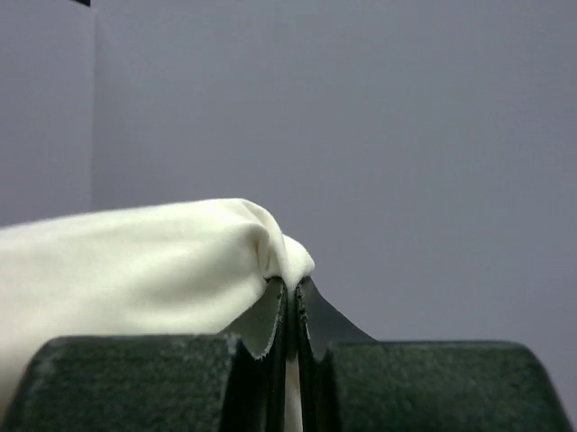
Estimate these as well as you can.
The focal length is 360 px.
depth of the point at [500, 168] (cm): 55.1
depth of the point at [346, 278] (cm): 69.2
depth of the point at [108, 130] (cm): 85.3
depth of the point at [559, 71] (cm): 50.0
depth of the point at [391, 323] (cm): 67.7
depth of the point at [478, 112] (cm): 54.8
